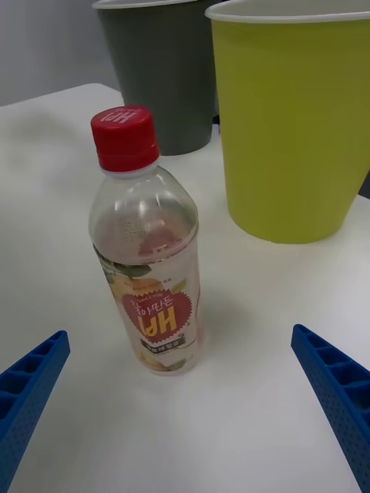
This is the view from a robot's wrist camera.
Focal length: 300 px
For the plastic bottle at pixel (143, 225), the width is 60mm.
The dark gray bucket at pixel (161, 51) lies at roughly 443mm from the camera.
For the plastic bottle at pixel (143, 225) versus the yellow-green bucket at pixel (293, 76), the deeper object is the yellow-green bucket.
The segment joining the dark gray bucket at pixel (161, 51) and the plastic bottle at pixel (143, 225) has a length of 397mm.
